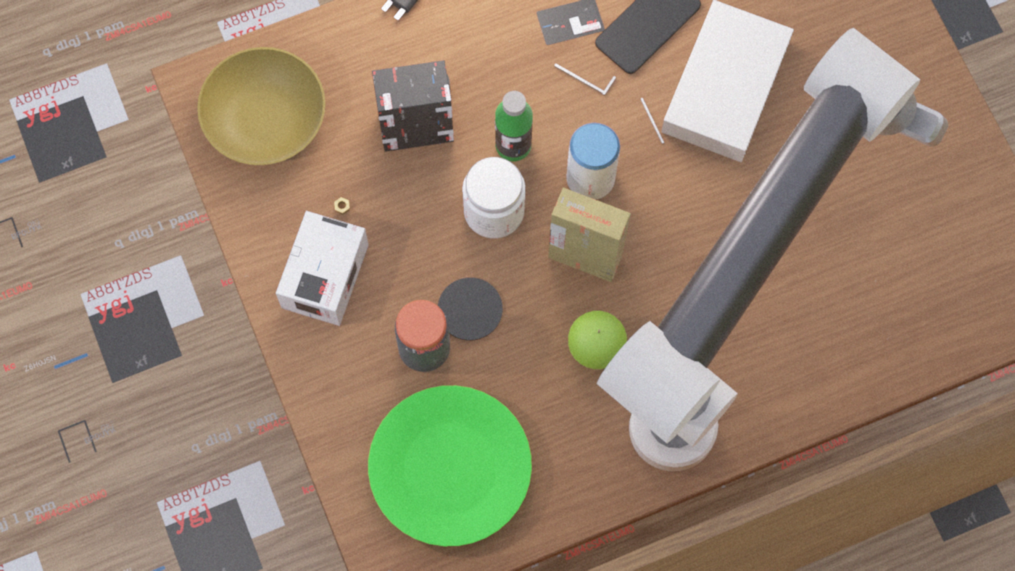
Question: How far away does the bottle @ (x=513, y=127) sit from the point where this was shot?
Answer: approx. 2.41 meters

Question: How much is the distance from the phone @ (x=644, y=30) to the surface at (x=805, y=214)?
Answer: approx. 0.69 meters

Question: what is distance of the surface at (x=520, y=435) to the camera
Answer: approx. 2.38 meters

